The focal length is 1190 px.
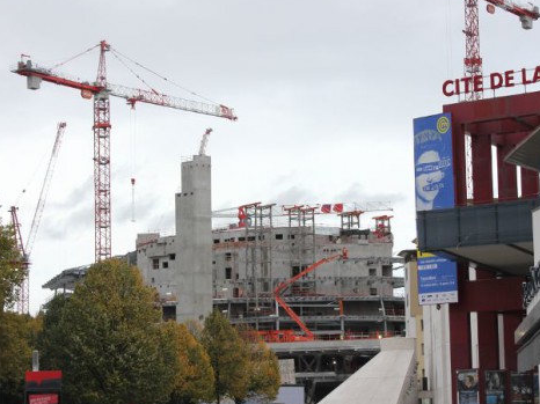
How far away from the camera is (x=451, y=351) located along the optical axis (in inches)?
2559

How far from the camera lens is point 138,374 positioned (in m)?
75.0

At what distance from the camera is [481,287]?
63223mm

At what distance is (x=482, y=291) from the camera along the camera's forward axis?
63163mm

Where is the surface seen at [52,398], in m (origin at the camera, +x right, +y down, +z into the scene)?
(-8.20, 7.44, 45.07)

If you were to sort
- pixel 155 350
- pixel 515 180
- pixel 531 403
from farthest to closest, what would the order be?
1. pixel 155 350
2. pixel 515 180
3. pixel 531 403

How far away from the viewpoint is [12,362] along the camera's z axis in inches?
2715

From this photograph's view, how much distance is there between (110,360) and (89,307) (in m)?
3.58

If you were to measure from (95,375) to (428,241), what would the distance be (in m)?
26.6

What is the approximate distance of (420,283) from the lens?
65.1m

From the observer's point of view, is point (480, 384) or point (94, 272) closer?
point (480, 384)

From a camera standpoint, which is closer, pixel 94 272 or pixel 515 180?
pixel 515 180

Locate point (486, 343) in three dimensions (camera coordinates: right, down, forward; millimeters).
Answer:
(12000, 7848, 65960)

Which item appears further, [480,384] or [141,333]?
[141,333]

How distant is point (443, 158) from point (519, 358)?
2120 cm

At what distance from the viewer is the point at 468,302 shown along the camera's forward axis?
6359 centimetres

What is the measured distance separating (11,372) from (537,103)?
1378 inches

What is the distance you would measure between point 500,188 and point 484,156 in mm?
3463

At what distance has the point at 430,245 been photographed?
58.8m

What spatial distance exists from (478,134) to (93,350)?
27910mm

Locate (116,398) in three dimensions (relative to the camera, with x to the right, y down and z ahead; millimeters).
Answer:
(-9645, 12375, 74962)

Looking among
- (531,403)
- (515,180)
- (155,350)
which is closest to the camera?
(531,403)

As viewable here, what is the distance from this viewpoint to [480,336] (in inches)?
2624
